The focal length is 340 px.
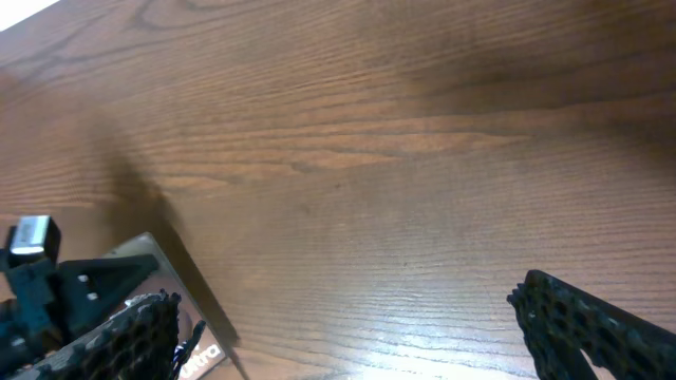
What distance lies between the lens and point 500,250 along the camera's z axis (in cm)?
26.0

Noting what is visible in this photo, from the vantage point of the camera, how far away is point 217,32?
0.406 m

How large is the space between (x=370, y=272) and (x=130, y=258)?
240 mm

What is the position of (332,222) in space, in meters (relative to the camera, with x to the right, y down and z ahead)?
(-0.003, 0.031, 0.318)

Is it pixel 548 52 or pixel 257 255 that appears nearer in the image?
pixel 548 52

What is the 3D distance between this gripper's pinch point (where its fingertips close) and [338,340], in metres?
0.230

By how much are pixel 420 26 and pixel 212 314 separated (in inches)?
13.75

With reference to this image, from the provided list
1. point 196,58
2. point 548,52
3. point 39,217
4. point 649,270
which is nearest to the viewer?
point 649,270

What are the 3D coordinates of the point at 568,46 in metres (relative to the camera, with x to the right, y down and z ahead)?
(0.179, -0.108, 0.259)

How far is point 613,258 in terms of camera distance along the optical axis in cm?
23.3

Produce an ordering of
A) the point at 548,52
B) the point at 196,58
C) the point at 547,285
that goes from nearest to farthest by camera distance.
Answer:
1. the point at 547,285
2. the point at 548,52
3. the point at 196,58

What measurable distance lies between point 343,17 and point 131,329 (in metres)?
0.337

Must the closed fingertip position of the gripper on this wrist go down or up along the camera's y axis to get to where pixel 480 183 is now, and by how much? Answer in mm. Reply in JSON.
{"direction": "up", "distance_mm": 39}

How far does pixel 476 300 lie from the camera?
0.263 m

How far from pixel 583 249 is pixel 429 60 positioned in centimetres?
19.1

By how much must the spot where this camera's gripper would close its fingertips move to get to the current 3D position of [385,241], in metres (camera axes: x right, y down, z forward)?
(0.043, 0.011, 0.202)

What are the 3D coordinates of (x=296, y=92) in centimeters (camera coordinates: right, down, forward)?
(-4.0, -9.8, 35.1)

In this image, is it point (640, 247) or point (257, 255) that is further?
point (257, 255)

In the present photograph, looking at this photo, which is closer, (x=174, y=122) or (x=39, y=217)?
(x=39, y=217)

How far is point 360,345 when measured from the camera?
11.56 inches

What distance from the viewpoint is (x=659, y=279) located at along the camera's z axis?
222 mm

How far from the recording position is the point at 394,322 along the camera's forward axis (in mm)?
285

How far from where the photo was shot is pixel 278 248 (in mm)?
337

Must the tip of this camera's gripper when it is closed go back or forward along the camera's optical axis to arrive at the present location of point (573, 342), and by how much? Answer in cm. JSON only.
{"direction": "back", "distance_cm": 2.1}

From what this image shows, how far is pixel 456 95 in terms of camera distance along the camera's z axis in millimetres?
288

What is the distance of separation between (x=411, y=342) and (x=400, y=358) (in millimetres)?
16
